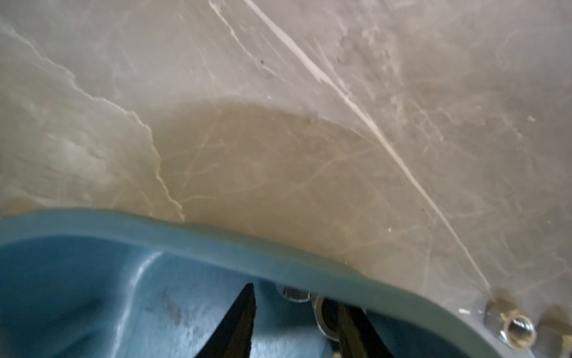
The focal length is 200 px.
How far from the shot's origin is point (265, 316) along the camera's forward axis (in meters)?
0.106

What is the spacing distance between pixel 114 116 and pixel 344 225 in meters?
0.140

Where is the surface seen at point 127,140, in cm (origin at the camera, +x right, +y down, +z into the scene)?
(-9.1, -2.0, 11.1)

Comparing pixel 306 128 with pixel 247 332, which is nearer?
pixel 247 332

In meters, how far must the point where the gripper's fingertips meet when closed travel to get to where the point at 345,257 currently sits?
0.035

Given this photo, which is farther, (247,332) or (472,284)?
(472,284)

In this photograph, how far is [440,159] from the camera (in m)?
0.118

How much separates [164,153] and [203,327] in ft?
0.292

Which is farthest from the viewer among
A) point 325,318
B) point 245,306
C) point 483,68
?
point 483,68

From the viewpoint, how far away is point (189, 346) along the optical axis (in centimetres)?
10.3

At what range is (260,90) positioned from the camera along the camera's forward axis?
0.116 m

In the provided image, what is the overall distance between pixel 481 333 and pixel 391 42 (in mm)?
164

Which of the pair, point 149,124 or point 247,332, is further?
point 149,124

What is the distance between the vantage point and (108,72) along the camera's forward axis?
11.3cm

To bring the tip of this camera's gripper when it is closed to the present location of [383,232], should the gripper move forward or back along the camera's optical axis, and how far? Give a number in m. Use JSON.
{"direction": "forward", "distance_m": 0.019}

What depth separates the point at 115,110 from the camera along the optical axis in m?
0.112

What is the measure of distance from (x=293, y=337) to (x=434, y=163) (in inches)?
4.74

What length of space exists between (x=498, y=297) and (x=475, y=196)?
0.055 meters

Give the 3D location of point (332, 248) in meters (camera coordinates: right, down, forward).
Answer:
(0.023, 0.036, 0.112)

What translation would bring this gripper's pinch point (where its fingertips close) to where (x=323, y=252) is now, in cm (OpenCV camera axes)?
(1.7, -1.3, 1.6)

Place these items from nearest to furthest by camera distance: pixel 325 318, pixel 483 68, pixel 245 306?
pixel 245 306 < pixel 325 318 < pixel 483 68

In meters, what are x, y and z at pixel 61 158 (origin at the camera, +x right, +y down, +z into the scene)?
(-0.125, -0.011, 0.109)

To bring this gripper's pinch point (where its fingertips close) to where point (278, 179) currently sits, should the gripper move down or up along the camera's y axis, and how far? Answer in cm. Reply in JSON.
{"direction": "up", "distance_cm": 5.1}

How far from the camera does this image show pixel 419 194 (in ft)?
0.382

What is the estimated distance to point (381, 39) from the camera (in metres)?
0.121

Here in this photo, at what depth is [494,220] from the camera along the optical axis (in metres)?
0.117

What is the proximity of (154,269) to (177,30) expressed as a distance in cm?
12.4
